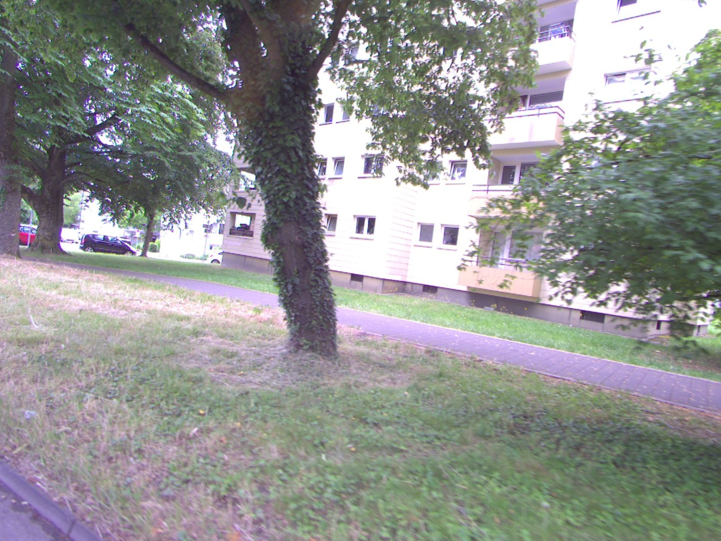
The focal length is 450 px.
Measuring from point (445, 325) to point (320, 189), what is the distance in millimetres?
6390

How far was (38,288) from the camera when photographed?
29.5 feet

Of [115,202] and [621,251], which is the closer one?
[621,251]

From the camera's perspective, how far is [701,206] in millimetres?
2311

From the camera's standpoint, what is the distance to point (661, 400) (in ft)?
18.6

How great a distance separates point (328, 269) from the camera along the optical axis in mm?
5678

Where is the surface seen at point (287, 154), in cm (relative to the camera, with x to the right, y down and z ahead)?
(-78, -121, 501)

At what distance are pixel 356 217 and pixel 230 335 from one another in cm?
1474

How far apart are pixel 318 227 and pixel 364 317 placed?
561 centimetres

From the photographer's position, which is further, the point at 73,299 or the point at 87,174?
the point at 87,174

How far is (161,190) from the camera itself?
2609cm

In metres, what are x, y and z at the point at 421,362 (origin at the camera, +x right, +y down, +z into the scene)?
(0.88, 1.27, 6.43)

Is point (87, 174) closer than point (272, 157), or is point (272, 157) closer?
point (272, 157)

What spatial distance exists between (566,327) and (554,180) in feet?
33.8

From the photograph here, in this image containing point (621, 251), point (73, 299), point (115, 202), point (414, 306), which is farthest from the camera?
point (115, 202)

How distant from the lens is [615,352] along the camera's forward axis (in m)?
9.52

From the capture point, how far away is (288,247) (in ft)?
17.1

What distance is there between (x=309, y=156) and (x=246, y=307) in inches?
224

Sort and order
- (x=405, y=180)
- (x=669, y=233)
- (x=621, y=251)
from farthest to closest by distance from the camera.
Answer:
(x=405, y=180) → (x=621, y=251) → (x=669, y=233)

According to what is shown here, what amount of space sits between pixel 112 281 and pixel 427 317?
27.5 feet

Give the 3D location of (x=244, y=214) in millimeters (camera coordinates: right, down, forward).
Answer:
(-7278, -3366, 29296)

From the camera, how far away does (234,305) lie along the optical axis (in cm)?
1003

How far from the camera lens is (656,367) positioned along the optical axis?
805 centimetres
